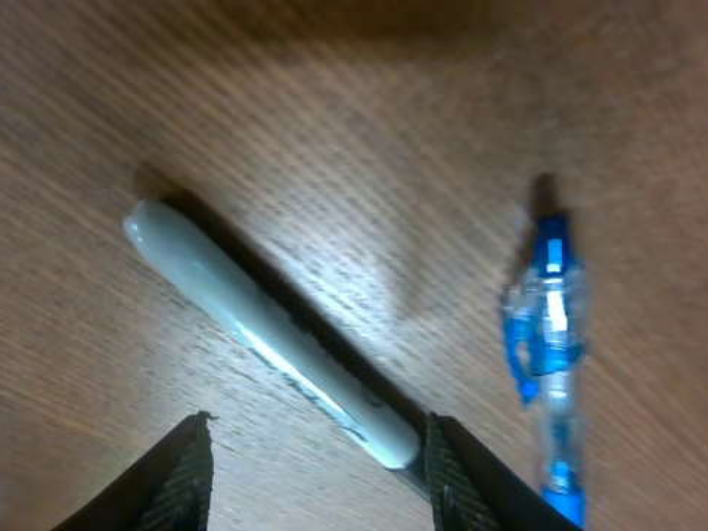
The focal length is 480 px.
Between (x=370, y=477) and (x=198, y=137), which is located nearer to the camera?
(x=198, y=137)

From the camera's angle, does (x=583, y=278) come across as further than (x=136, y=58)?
Yes

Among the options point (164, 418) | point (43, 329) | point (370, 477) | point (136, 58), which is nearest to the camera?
point (136, 58)

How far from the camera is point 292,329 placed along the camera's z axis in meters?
0.099

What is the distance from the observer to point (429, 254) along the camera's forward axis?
9.9 centimetres

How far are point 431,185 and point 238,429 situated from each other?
0.273 feet

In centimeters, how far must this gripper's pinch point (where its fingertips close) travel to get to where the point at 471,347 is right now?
4.2

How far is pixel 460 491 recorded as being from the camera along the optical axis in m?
0.074

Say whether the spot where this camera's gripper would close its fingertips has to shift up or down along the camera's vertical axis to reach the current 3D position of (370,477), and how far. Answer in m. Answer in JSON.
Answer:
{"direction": "down", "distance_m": 0.029}

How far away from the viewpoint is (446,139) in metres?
0.085

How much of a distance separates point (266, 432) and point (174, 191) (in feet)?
0.240

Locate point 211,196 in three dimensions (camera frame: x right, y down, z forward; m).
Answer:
(-0.026, -0.013, 0.087)

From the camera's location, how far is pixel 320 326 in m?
0.107

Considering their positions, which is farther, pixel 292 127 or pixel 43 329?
pixel 43 329

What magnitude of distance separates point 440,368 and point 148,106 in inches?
3.38

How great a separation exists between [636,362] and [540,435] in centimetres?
3.3

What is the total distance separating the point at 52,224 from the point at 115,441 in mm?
68

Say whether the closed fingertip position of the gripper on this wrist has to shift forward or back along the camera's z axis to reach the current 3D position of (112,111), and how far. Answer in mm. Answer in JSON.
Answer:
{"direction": "back", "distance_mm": 18}

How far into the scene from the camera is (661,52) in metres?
0.080

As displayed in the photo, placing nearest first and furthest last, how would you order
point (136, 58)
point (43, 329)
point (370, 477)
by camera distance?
point (136, 58) → point (43, 329) → point (370, 477)

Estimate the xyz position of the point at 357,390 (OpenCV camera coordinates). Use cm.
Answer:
(0.1, 2.9, 11.0)

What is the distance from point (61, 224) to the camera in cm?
8.7

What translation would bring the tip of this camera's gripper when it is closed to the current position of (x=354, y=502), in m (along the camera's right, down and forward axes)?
(0.007, 0.040, 0.056)

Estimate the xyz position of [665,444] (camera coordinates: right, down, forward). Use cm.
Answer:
(9.0, 5.2, 14.4)

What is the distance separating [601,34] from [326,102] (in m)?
0.044

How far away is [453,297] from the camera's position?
4.16 inches

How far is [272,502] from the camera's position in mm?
148
